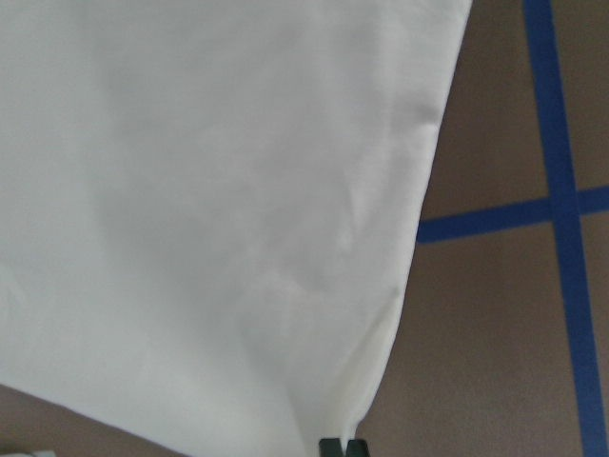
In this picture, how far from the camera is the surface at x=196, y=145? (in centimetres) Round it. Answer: Approximately 19 cm
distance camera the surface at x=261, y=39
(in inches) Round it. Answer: Approximately 7 in
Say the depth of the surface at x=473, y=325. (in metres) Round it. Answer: Approximately 0.18 m
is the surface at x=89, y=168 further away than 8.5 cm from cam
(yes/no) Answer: Yes
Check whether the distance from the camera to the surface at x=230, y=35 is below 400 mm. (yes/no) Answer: Yes
